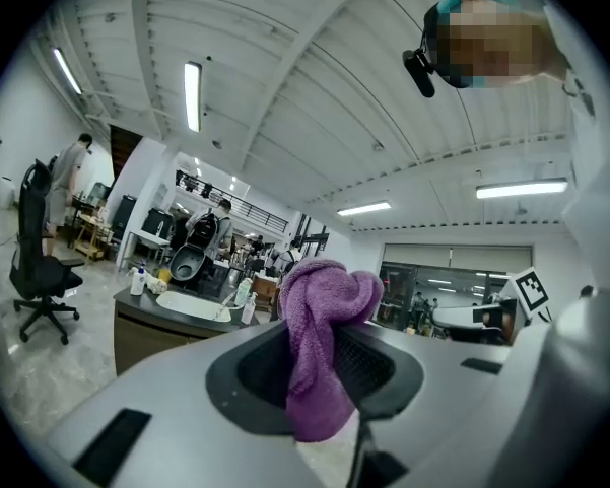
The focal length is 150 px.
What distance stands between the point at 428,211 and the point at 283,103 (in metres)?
3.037

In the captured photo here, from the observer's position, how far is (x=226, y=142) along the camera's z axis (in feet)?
7.767

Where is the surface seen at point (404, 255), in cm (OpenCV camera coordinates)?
(259.6, 28.7, 358.1)

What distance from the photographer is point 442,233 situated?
9.088 feet

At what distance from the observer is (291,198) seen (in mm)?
3804

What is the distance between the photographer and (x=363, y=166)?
6.934 ft

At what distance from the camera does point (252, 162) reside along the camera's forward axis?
2.869 meters

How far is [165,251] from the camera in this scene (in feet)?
9.258

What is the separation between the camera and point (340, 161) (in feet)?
7.172

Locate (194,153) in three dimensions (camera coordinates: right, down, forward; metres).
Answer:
(-2.364, -1.934, 2.602)

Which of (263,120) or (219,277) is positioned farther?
(219,277)

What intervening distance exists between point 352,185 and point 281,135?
1.496 meters

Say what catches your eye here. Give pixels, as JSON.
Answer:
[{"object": "cloth", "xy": [319, 342]}, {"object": "cabinet", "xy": [152, 327]}]

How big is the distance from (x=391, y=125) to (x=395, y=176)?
2.757ft

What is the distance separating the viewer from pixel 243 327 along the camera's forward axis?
29.93 inches

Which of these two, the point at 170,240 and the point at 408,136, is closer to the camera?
the point at 408,136

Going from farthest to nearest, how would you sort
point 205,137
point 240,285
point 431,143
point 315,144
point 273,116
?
point 205,137 > point 315,144 > point 273,116 > point 431,143 > point 240,285

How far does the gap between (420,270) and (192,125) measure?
527.5 cm
